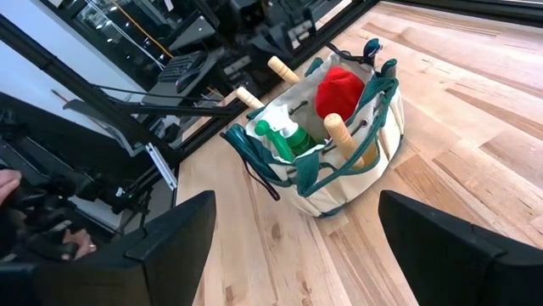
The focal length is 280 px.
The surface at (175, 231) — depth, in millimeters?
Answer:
71 millimeters
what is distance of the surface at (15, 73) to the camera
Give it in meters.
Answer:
2.611 meters
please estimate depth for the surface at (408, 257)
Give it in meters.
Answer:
0.087 meters
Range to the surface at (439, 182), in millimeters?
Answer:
327 millimeters
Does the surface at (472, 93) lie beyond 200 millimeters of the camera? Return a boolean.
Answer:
True
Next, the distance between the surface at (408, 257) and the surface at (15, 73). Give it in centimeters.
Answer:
368.3 centimeters
